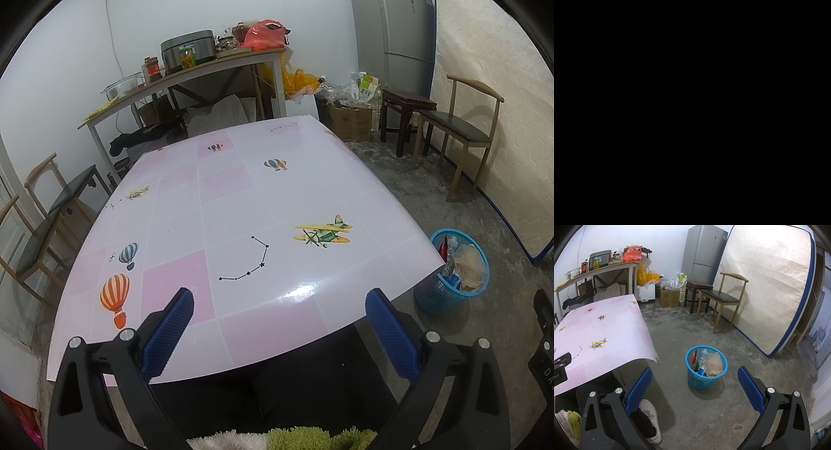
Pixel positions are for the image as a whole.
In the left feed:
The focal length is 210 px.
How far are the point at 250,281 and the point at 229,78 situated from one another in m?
1.97

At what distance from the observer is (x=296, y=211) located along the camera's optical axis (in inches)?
11.40

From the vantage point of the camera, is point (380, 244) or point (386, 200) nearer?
point (380, 244)

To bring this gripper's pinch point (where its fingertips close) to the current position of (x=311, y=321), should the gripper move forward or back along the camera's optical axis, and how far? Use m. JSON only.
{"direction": "forward", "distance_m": 0.049}

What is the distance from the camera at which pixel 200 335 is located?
18.1cm

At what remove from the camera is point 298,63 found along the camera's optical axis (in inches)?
65.17

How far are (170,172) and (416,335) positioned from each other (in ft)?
1.75

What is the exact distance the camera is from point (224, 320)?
191mm

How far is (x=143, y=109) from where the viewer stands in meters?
1.42

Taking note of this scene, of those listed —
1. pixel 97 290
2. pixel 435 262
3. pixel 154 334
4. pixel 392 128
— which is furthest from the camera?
pixel 392 128

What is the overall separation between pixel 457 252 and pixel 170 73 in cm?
141.6

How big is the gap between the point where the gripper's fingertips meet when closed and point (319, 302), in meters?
0.08

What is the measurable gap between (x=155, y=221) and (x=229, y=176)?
156 mm

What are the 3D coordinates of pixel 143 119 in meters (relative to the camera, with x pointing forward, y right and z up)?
(1.494, -1.243, 1.058)

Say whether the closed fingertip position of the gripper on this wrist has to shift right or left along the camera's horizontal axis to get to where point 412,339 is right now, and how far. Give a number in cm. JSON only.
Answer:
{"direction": "right", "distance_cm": 5.0}

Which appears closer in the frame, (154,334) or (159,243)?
(154,334)

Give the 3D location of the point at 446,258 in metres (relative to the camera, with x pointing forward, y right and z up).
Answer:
(0.520, 0.543, -0.084)

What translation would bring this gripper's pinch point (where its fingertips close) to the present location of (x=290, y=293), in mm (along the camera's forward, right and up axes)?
(73, 13, -25)

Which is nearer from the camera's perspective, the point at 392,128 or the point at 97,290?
the point at 97,290

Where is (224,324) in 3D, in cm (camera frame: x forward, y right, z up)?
(18.7, -5.1, -8.8)

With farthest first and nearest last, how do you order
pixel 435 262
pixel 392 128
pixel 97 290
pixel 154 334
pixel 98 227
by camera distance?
pixel 392 128, pixel 98 227, pixel 97 290, pixel 435 262, pixel 154 334

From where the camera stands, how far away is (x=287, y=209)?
293 mm

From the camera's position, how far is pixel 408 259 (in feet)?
0.68

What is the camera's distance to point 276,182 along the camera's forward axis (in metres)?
0.35

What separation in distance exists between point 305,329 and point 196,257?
0.16 meters

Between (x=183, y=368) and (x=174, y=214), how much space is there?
246 millimetres

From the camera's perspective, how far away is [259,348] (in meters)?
0.17
